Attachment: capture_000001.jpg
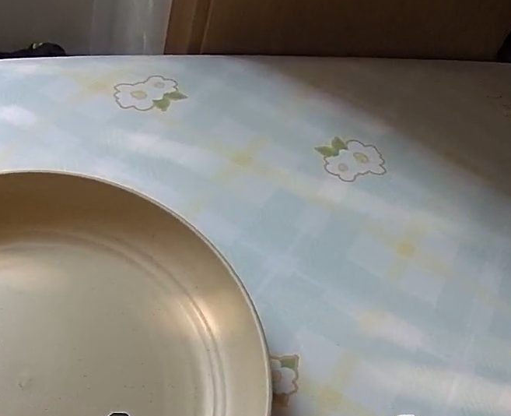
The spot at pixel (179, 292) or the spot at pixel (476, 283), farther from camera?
The spot at pixel (476, 283)

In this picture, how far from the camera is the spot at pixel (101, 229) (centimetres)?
~26.1 centimeters

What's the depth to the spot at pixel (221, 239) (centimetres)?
~29.2 centimeters

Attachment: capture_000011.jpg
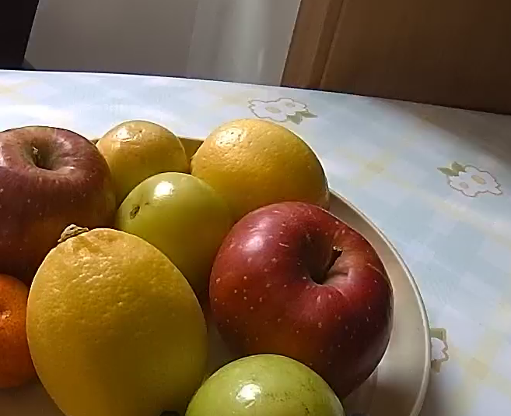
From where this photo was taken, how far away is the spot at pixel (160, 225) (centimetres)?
~20.3 centimeters

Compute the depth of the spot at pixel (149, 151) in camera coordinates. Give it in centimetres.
~24.1 centimeters

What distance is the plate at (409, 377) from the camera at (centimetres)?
~19.9 centimeters

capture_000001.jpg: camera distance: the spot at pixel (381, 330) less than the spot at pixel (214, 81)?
Yes

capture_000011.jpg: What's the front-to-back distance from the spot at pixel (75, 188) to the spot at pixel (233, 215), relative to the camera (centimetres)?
~3.6 centimeters

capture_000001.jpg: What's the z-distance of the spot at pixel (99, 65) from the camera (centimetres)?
~37.5 centimeters

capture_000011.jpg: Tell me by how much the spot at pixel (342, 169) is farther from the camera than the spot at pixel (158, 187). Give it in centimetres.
~13.4 centimeters

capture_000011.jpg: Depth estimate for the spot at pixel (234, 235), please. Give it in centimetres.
~18.6 centimeters

